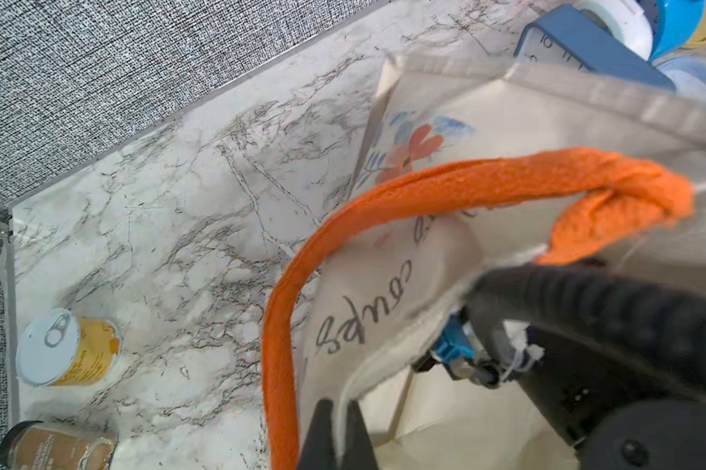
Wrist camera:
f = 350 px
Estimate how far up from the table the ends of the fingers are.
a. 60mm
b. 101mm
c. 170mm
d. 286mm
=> d
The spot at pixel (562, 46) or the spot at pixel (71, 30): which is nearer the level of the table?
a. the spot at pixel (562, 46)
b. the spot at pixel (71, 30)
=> a
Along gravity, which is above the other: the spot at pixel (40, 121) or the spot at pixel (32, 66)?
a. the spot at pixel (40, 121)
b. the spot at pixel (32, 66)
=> b
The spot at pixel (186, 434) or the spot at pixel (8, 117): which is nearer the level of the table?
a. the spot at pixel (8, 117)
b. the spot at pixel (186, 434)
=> b
